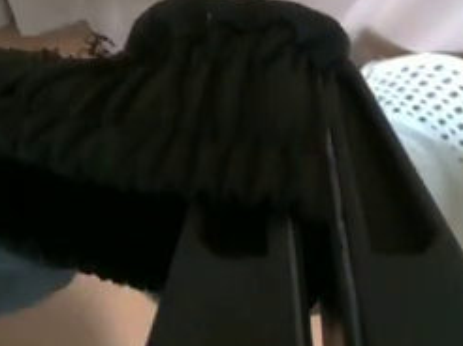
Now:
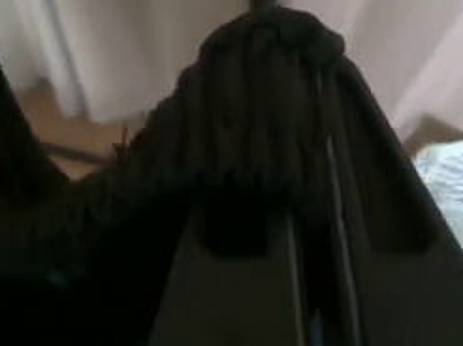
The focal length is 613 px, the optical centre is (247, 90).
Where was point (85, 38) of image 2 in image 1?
out of view
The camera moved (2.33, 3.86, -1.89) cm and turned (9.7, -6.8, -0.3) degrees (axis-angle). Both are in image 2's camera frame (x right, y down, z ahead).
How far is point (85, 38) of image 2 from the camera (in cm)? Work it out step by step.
In image 1: out of view, so can't triangulate
Depth ~ 111.5 cm
